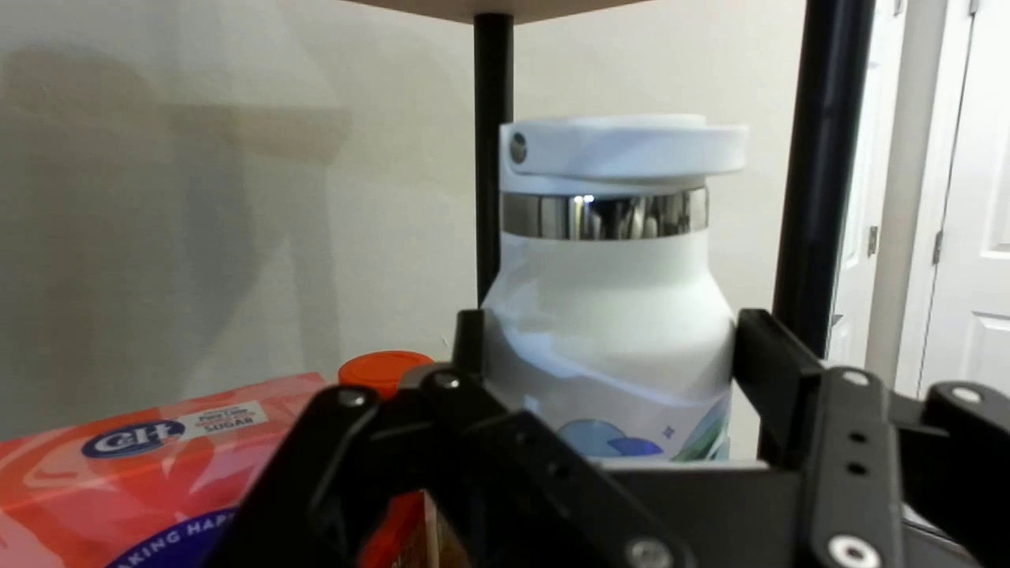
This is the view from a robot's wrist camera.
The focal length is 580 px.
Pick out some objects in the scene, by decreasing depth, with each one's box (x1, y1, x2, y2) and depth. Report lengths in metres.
- white door: [920, 0, 1010, 394]; 1.914 m
- white door: [827, 0, 904, 367]; 1.901 m
- black metal shelf post: [473, 13, 514, 305]; 0.411 m
- black metal shelf post: [772, 0, 874, 358]; 0.268 m
- red-capped spice container: [338, 351, 433, 568]; 0.260 m
- pink sugar bag: [0, 374, 324, 568]; 0.153 m

